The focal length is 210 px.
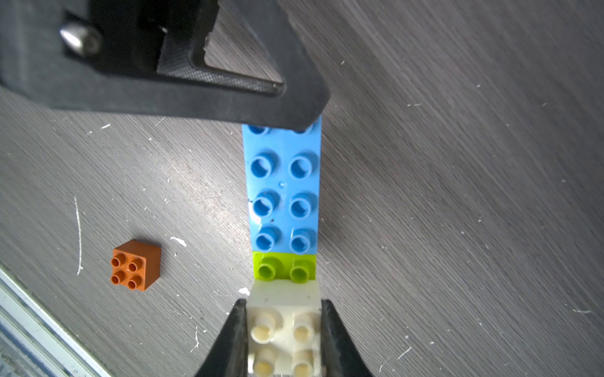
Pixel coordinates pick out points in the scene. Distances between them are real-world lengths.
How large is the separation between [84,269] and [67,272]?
2.2 cm

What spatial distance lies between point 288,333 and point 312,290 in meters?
0.017

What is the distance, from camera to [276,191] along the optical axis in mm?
85

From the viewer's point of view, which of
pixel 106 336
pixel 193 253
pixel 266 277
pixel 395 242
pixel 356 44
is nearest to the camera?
pixel 266 277

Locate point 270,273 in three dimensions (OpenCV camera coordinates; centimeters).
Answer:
(-1.1, 3.4, 9.2)

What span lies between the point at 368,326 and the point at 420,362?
56 millimetres

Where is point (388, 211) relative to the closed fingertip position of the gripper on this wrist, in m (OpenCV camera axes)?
(0.069, -0.035, 0.073)

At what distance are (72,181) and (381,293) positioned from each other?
0.296m

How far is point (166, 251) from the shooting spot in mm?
199

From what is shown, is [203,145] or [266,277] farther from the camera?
[203,145]

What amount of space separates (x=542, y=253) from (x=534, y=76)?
0.393 feet

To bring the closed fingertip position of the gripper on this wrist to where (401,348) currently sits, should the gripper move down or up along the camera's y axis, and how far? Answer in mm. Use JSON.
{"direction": "down", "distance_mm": 81}

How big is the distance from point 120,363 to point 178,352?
0.076 metres

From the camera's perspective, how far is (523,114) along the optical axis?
14.5 cm

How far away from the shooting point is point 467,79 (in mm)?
145

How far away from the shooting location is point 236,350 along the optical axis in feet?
0.212

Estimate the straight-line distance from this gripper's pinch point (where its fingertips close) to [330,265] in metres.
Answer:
0.091

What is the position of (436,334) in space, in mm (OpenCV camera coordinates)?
(122, 116, 181)

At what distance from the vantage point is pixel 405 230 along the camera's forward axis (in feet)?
0.553

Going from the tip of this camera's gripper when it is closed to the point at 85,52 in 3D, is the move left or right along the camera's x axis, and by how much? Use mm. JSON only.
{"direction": "left", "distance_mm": 55}

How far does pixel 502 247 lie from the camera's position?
0.162m

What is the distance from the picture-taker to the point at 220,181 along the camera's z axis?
0.180m

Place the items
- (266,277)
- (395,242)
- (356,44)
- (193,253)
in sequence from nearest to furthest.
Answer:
(266,277) < (356,44) < (395,242) < (193,253)

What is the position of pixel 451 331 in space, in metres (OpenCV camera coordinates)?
(0.134, 0.113, 0.179)

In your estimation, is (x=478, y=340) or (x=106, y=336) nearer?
(x=478, y=340)

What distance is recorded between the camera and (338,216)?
17.3cm
